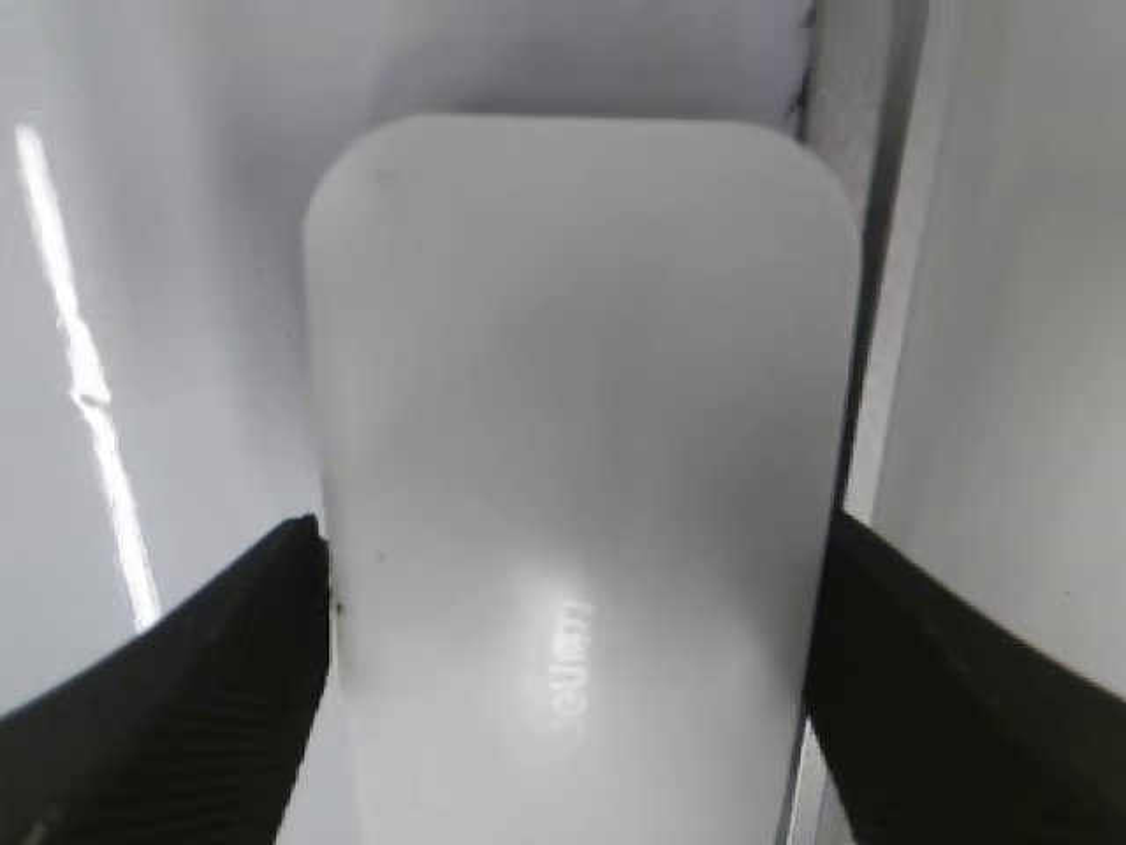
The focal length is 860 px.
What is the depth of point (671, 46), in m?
0.11
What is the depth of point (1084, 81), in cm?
11.5
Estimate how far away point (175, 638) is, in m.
0.09
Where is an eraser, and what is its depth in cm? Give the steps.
Location: (574, 548)
Edges: (322, 480), (833, 480)
Apparent size = 833 - 322 = 511 px
True size ≈ 6.2 cm
Depth = focal length × true size / apparent size = 860 × 6.2 / 511 = 10.4 cm
